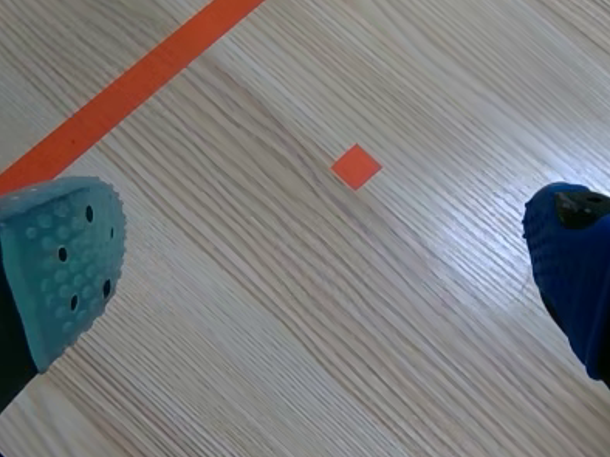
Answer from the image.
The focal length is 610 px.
what's the real distance the surface at (152, 177) to the surface at (424, 166)

roughly 14.4 cm

Distance of the surface at (79, 90) relative to the surface at (101, 420)?

roughly 16.9 cm

How far away from the viewer does the surface at (318, 225) sit?

roughly 31.8 cm

How far are the surface at (534, 338) and the surface at (415, 361) from each other?

roughly 6.3 cm

How far is the surface at (152, 177) from me, looking through this camera?

roughly 32.4 cm

is the surface at (415, 361) closer than 10 cm to the camera
Reply YES or NO.

NO

